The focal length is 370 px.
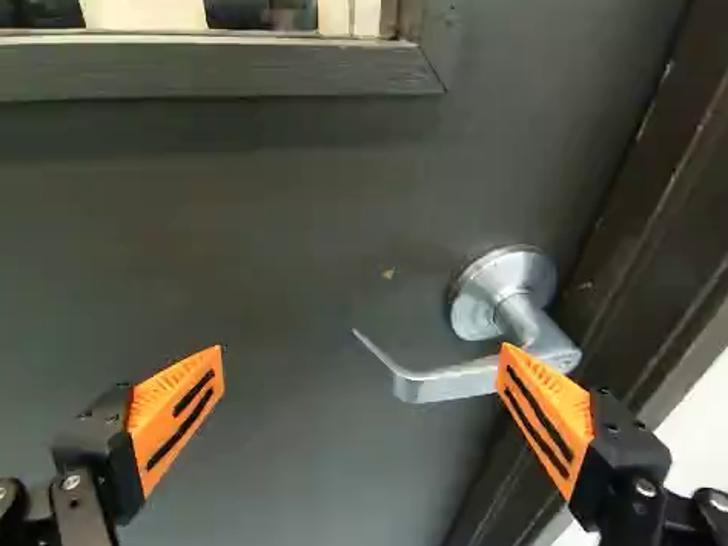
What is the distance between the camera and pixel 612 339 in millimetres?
272

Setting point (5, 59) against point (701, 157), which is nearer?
point (5, 59)

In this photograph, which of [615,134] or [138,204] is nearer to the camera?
[138,204]

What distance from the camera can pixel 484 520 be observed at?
470mm

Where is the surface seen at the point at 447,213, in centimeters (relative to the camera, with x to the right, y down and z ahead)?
(5.1, -3.7, 22.7)

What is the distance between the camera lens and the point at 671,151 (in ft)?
0.698

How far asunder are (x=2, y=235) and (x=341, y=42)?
18.1 cm

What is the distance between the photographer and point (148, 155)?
163 mm

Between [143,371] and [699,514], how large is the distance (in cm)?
26.9

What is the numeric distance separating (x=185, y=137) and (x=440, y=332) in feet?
0.717

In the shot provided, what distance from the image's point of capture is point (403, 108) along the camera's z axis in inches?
7.21

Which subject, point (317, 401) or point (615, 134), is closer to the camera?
point (615, 134)

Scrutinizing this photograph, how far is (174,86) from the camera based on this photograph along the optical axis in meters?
0.144

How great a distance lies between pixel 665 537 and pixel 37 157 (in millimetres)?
263

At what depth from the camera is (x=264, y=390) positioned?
0.274 metres

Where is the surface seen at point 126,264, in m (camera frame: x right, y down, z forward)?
(-0.126, -0.005, 0.190)

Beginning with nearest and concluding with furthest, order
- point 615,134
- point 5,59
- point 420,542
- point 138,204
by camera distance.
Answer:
1. point 5,59
2. point 138,204
3. point 615,134
4. point 420,542

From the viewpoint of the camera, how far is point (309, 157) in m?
0.184

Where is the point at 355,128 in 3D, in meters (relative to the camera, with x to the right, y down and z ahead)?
(-0.004, -0.072, 0.182)

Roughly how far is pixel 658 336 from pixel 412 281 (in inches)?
6.34

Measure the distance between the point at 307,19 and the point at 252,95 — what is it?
4.1 cm

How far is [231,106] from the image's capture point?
0.529 ft

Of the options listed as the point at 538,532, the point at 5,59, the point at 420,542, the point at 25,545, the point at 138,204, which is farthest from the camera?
the point at 420,542
